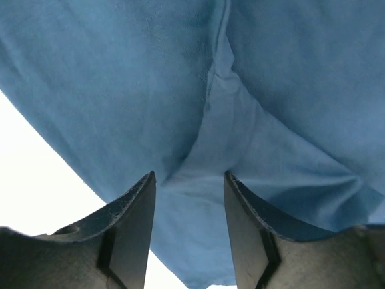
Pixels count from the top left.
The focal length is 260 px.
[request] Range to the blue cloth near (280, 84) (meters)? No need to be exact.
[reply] 0.14 m
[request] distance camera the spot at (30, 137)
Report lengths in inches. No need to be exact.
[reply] 6 in
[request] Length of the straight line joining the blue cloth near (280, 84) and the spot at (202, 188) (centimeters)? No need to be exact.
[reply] 8 cm
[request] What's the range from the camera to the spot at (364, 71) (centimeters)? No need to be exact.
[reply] 14 cm
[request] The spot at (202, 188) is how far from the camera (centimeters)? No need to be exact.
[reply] 18 cm
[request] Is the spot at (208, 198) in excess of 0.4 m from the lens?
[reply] no
